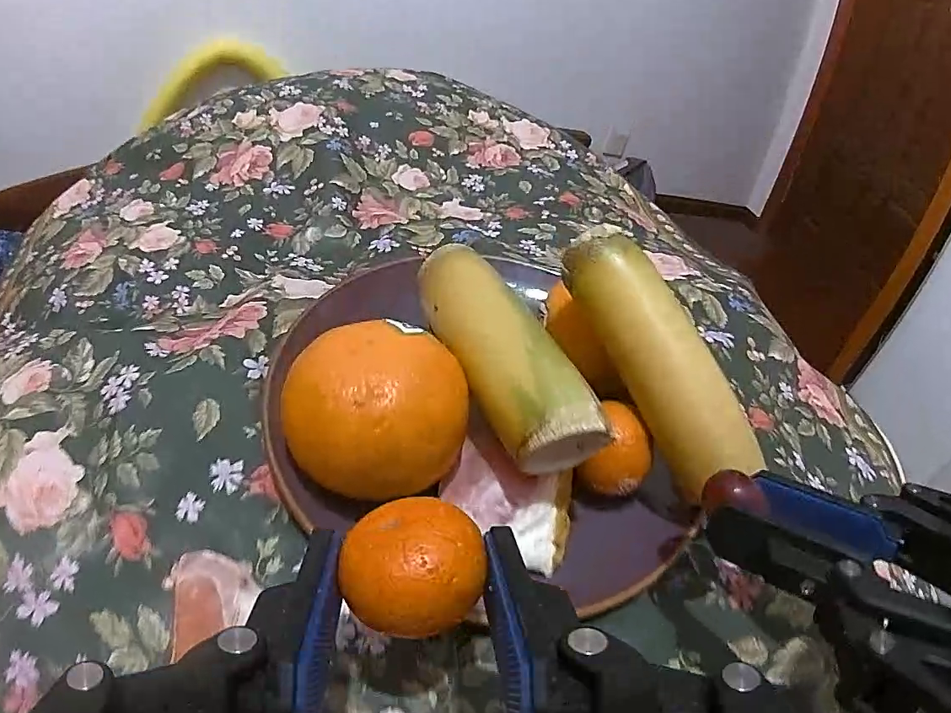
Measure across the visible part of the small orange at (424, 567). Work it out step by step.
True size ≈ 3.2 cm
Endpoints: (340, 567), (486, 567)
Size in pixels = 486 - 340 = 146 px
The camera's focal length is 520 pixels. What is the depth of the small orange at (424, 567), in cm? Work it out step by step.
Distance = focal length * true size / size in pixels = 520 * 3.2 / 146 = 11.4 cm
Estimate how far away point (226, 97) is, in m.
0.47
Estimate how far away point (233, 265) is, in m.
0.35
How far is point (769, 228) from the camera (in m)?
1.75
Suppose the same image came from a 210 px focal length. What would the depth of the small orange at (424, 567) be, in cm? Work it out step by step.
Distance = focal length * true size / size in pixels = 210 * 3.2 / 146 = 4.6 cm
